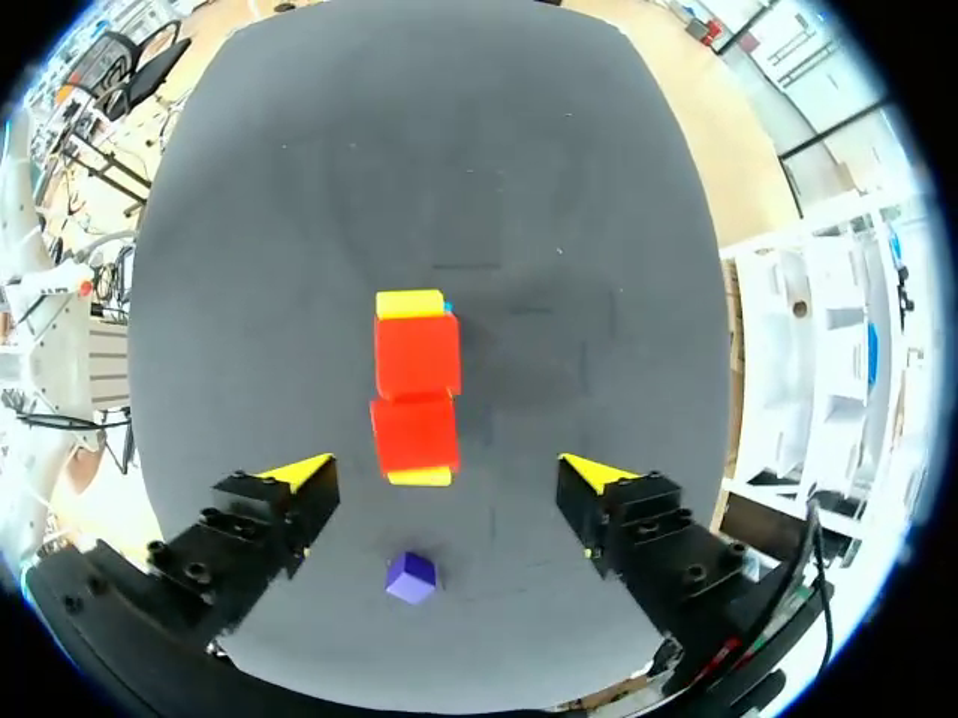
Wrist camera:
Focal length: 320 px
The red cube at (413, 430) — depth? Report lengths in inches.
4.5 in
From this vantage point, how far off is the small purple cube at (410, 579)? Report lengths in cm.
19.5 cm
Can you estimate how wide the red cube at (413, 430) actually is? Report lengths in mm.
30 mm
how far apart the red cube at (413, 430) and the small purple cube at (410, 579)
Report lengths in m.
0.171 m
